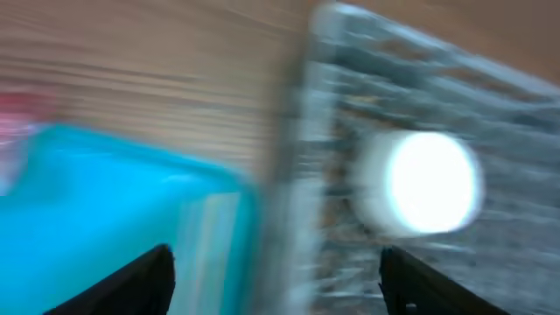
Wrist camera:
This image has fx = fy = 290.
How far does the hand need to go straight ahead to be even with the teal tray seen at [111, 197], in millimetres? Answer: 153 millimetres
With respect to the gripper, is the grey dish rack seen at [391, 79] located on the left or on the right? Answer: Right
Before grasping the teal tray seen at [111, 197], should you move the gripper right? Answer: No
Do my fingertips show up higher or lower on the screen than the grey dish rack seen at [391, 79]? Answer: Lower
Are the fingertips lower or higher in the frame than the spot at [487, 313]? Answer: Higher
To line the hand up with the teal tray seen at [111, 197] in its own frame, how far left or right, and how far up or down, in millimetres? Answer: 157 millimetres to the left, then 74 millimetres down
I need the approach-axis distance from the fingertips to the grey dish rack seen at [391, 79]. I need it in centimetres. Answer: 28.5 centimetres
